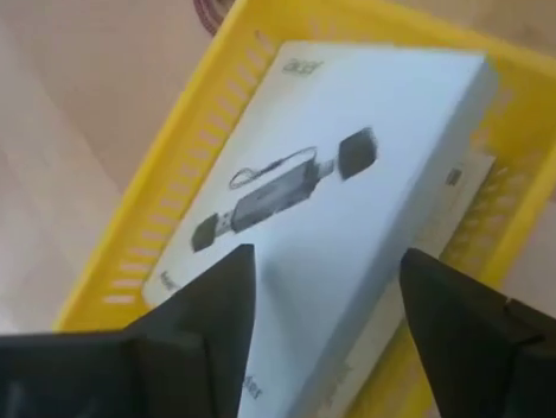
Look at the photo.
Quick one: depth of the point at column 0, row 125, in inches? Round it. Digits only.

10

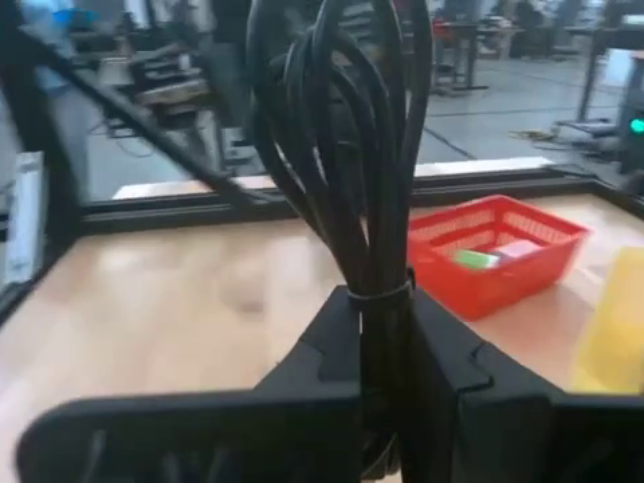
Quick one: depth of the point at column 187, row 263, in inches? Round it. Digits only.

19

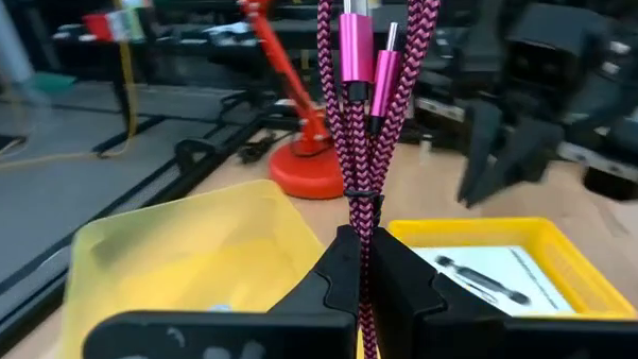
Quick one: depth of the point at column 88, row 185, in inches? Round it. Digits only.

86

